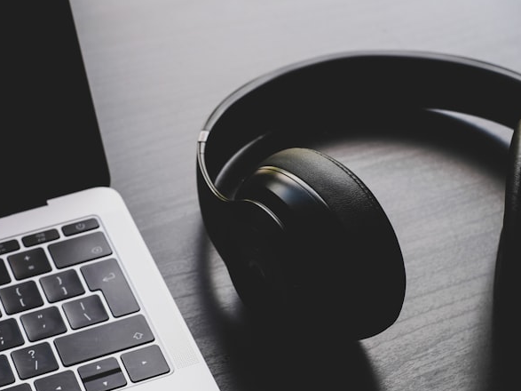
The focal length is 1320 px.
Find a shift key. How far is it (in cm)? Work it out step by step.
Location: (103, 339)
Endpoints: (59, 352), (149, 329)
Size in pixels = sqrt((149 - 59)^2 + (352 - 329)^2) = 93 px
Actual size: about 3.9 cm
Distance = focal length * actual size / size in pixels = 1320 * 3.9 / 93 = 55.4 cm
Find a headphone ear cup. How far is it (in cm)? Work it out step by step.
Location: (333, 239)
Endpoints: (280, 152), (384, 328)
Size in pixels = sqrt((384 - 280)^2 + (328 - 152)^2) = 204 px
Actual size: about 7.9 cm
Distance = focal length * actual size / size in pixels = 1320 * 7.9 / 204 = 51.1 cm
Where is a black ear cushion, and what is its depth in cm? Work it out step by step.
Location: (353, 234)
Endpoints: (307, 148), (396, 317)
Size in pixels = sqrt((396 - 307)^2 + (317 - 148)^2) = 191 px
Actual size: about 7.4 cm
Distance = focal length * actual size / size in pixels = 1320 * 7.4 / 191 = 51.1 cm
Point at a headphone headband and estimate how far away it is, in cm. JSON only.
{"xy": [372, 94], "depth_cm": 66.0}
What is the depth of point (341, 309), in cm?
51.4
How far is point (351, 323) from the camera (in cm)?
51.8
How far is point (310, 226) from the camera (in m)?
0.509
